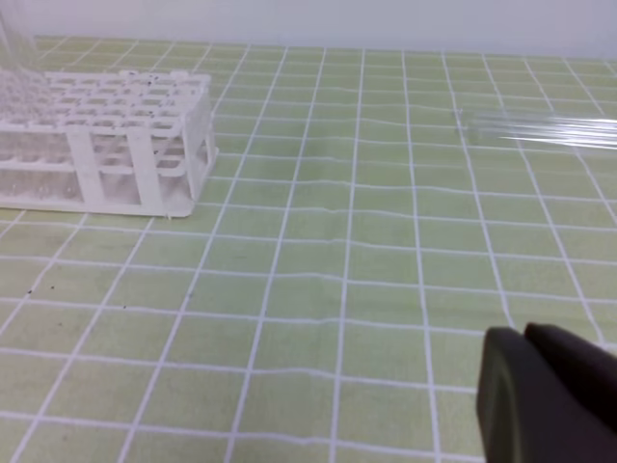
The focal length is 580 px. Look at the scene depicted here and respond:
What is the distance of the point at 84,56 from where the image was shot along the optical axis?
0.705 m

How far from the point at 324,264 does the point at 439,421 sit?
13.1 centimetres

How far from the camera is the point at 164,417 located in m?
0.286

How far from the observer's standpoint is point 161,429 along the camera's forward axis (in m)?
0.280

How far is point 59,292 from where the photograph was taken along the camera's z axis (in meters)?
0.359

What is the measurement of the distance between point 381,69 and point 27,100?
39.4 centimetres

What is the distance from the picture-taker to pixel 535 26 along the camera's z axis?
0.712m

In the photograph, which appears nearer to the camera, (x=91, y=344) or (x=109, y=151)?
(x=91, y=344)

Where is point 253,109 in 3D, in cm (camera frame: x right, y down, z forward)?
(-4.5, -13.7, 58.2)

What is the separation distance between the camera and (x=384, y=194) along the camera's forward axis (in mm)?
453

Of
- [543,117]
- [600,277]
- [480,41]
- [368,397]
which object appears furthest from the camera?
[480,41]

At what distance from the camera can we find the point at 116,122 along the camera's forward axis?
15.79 inches

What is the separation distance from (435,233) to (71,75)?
30.9 centimetres

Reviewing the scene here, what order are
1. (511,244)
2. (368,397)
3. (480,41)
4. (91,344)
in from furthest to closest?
(480,41) > (511,244) > (91,344) > (368,397)

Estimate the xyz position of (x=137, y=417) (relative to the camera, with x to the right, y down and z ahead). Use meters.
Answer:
(-0.078, 0.082, 0.286)

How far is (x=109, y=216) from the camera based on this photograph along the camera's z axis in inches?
16.75

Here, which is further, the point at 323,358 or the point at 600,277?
the point at 600,277

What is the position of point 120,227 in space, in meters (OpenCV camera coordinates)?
(-0.125, -0.015, 0.416)

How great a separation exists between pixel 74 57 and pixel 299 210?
0.426 m

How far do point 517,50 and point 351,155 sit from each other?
0.354m

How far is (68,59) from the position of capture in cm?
69.5

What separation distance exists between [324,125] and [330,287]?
236 millimetres

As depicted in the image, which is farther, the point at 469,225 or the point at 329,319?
the point at 469,225
